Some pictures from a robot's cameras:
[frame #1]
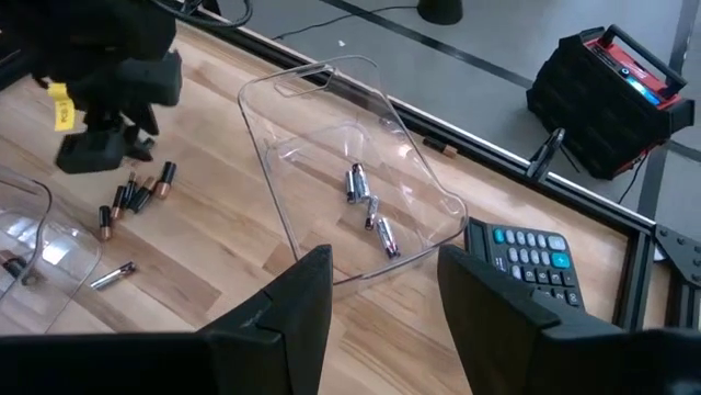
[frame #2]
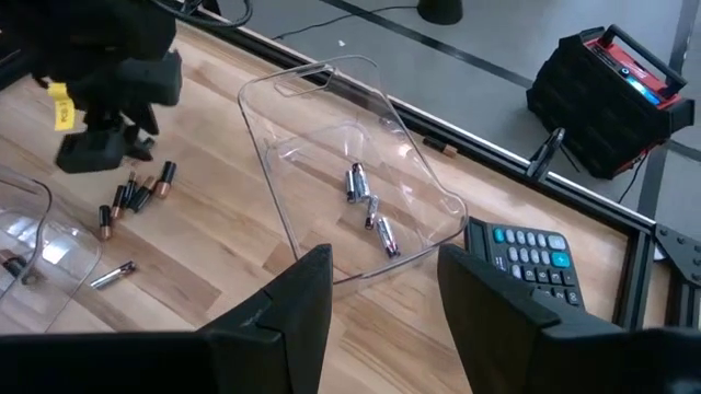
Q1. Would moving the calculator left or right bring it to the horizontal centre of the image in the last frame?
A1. Left

